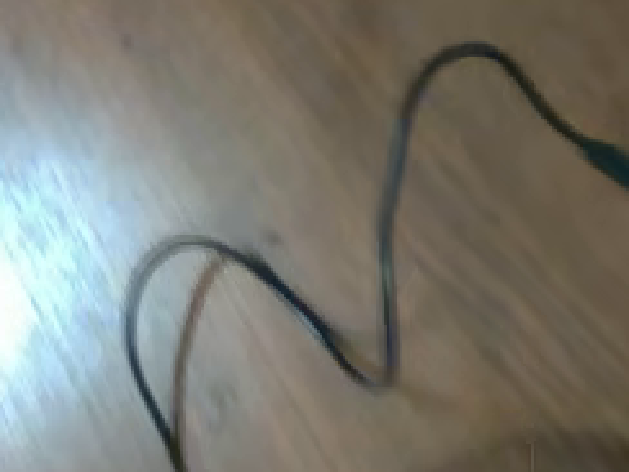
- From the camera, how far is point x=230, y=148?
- 31.7 centimetres.
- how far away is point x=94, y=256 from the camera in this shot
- 32.9 centimetres.
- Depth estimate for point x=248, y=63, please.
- 32.4 centimetres.
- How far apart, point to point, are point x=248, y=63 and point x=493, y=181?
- 10.9 centimetres.
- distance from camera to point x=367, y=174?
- 29.2 centimetres.
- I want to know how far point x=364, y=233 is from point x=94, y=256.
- 11.2 centimetres.
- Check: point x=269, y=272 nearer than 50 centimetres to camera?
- Yes.
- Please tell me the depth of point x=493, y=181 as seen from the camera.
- 27.4 centimetres.
